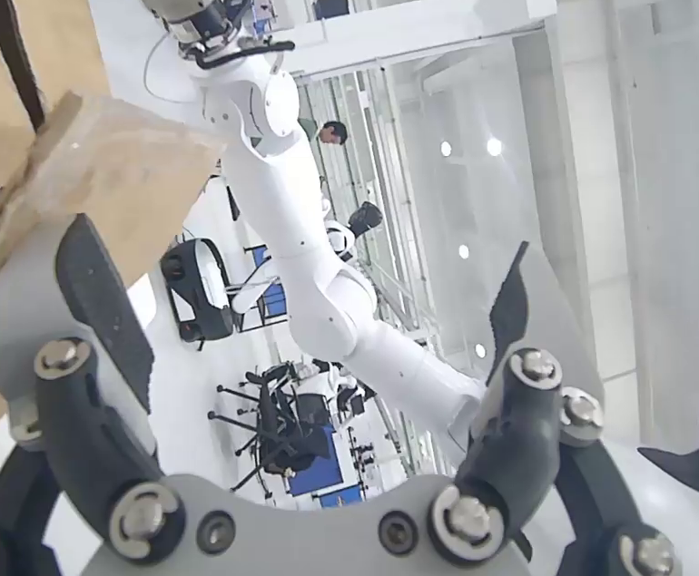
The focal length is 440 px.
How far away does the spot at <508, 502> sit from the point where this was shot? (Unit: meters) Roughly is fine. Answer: Depth: 0.07 m.
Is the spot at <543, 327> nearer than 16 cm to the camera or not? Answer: Yep
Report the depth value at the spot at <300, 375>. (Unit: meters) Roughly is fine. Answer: Roughly 4.09 m.
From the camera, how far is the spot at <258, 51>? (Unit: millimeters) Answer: It's about 397 mm away.
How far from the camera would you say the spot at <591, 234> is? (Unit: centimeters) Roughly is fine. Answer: 497 cm, roughly.
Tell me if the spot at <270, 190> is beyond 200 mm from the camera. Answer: Yep
